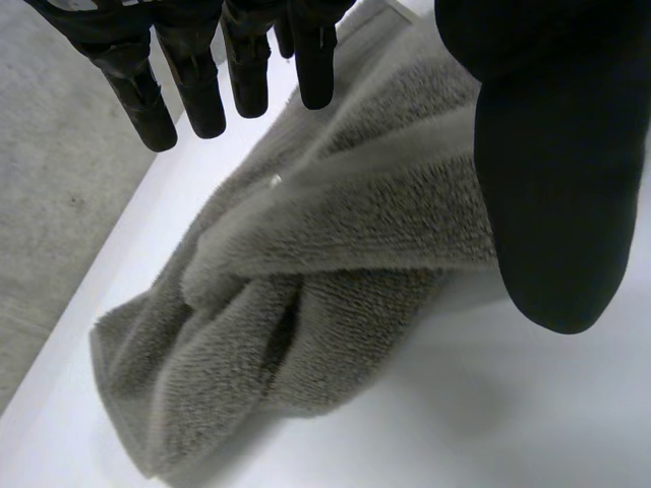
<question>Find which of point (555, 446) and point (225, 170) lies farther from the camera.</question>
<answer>point (225, 170)</answer>
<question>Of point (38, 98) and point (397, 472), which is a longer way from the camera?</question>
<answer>point (38, 98)</answer>
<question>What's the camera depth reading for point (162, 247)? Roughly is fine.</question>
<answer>approximately 494mm</answer>
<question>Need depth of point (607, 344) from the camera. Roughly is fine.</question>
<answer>approximately 155mm</answer>
